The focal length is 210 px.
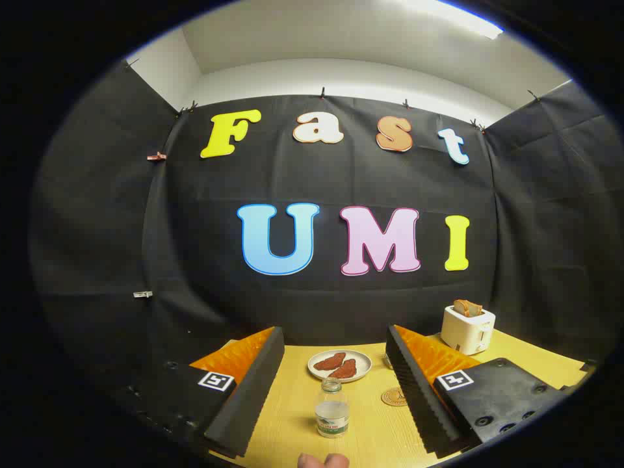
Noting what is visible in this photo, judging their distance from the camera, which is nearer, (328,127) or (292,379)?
(292,379)

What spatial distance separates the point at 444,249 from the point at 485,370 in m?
0.95

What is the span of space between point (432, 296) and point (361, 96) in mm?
1378

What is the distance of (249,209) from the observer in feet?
2.70

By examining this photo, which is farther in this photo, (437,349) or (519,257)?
(519,257)

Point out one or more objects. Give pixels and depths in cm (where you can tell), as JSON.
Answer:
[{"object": "wooden table", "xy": [373, 429]}, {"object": "coaster", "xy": [394, 396], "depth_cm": 34.5}, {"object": "toaster", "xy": [468, 328], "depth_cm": 46.4}]

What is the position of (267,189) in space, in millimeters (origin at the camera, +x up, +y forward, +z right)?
(210, 852, -187)

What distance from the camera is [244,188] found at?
2.790 feet

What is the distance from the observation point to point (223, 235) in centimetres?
81.3

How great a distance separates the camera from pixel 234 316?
2.544 ft

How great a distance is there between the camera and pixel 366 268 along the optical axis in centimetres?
79.9

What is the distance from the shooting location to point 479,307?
1.703 feet

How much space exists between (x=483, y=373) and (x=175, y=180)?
1153 mm

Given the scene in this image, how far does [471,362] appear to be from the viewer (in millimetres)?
69

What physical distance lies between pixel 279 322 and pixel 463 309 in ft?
2.24

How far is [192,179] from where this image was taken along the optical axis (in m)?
0.85

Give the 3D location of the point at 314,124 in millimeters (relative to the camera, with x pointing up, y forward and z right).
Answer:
(635, 947, -4)

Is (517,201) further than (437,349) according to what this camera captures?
Yes
